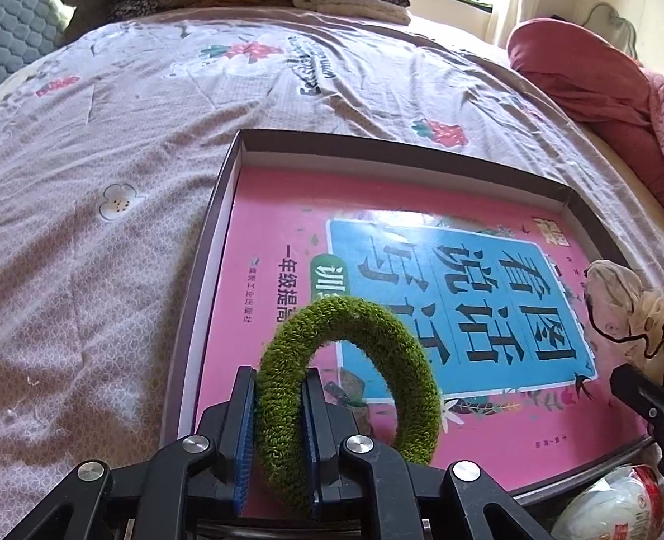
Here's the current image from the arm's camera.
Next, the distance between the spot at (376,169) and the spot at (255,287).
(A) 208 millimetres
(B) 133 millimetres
(B) 133 millimetres

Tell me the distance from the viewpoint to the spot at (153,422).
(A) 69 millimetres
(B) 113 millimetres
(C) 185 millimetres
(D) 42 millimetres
(B) 113 millimetres

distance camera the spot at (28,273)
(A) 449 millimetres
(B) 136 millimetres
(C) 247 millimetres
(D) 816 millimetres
(B) 136 millimetres

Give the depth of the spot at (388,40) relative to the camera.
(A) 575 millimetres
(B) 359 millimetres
(A) 575 millimetres

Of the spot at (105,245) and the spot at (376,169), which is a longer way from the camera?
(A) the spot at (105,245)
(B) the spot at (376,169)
(B) the spot at (376,169)

